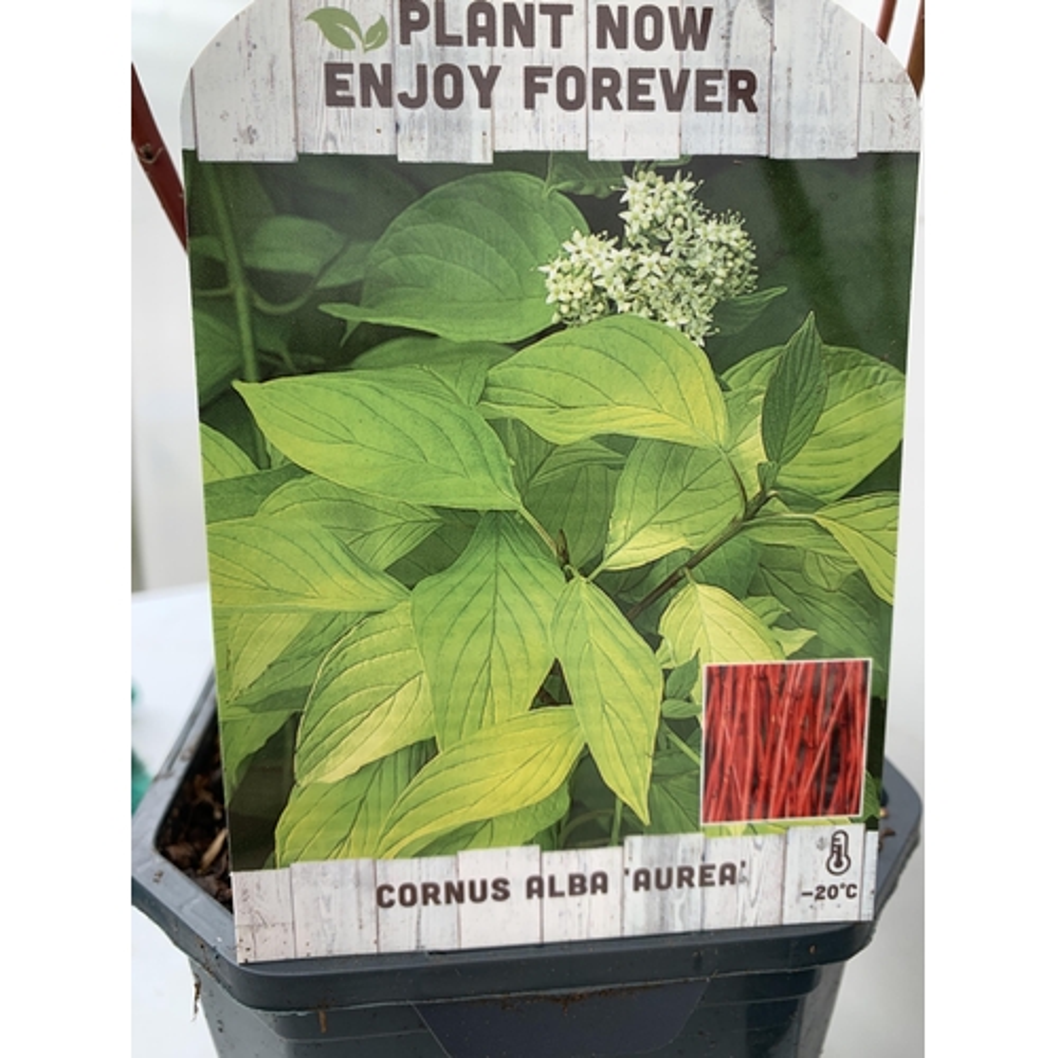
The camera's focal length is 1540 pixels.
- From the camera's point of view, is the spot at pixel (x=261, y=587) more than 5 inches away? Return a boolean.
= True
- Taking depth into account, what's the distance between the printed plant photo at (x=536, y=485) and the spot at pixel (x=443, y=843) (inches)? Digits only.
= 2.6
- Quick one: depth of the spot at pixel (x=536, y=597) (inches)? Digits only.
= 10.7
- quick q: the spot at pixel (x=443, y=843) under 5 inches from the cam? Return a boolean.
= False
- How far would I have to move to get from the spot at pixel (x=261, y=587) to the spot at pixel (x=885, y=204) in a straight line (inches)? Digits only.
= 5.0
